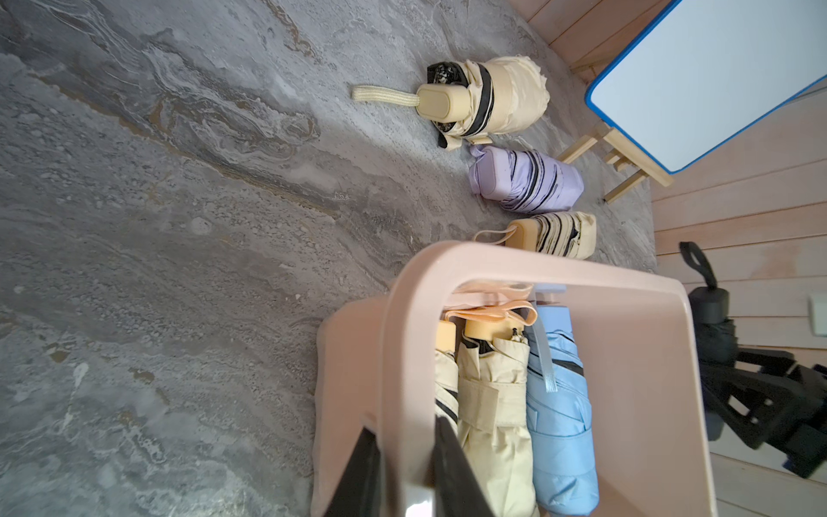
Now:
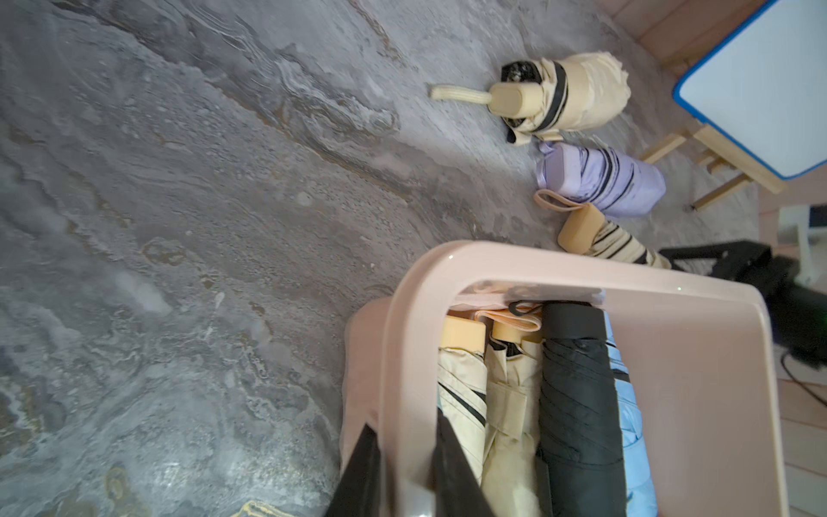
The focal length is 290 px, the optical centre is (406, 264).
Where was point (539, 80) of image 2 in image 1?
[465, 83]
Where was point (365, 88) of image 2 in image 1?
[273, 88]
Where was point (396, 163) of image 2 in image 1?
[318, 175]
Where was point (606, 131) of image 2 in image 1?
[530, 133]
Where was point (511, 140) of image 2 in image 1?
[442, 144]
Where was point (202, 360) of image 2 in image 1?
[59, 462]
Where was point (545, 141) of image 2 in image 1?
[476, 145]
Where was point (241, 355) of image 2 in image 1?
[123, 440]
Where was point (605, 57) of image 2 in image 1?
[525, 62]
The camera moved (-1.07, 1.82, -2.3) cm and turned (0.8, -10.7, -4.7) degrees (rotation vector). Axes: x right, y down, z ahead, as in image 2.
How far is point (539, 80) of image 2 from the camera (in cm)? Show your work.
Match in image 1: (465, 83)
Lens distortion: small, but non-square pixels can throw off triangulation
Depth by eye ≈ 26.4 cm
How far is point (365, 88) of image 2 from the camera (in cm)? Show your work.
Match in image 1: (273, 88)
Lens distortion: small, but non-square pixels can throw off triangulation
Depth by eye ≈ 24.5 cm
